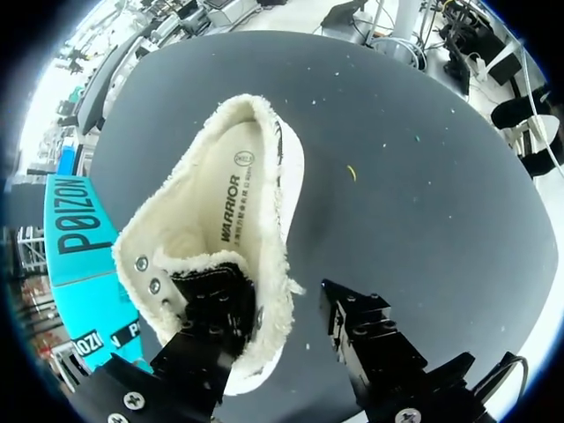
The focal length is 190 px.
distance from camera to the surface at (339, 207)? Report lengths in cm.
Approx. 14.0 cm
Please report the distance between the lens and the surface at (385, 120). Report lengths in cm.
Approx. 12.9 cm
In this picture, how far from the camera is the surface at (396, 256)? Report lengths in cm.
Approx. 13.1 cm
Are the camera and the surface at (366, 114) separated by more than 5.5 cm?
Yes
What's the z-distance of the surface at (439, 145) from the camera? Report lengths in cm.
Approx. 11.8 cm
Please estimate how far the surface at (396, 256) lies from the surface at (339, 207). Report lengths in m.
Approx. 0.063 m
